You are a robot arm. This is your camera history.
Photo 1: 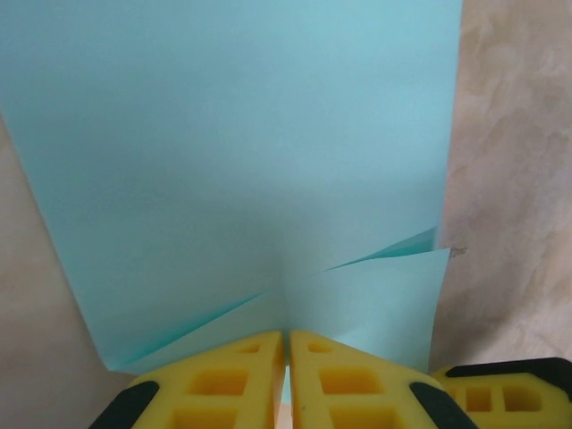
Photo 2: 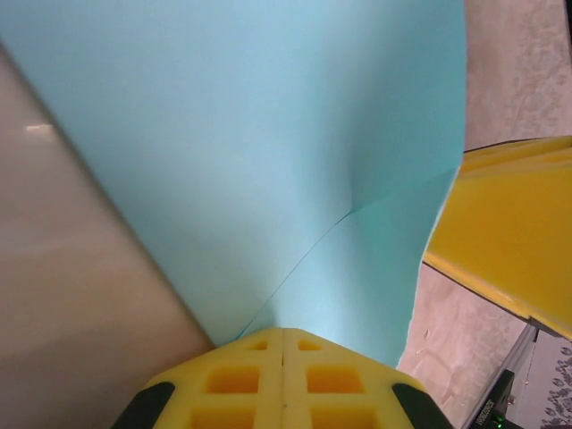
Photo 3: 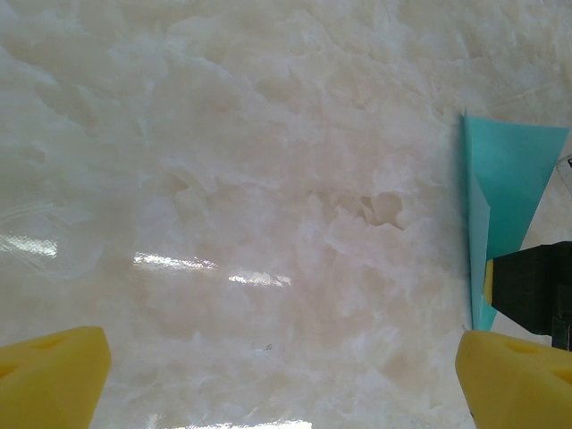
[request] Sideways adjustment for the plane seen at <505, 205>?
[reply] Right: 0.20 meters.
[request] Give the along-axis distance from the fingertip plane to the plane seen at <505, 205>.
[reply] 0.21 meters.
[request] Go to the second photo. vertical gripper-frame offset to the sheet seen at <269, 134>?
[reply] Up: 0.05 meters.
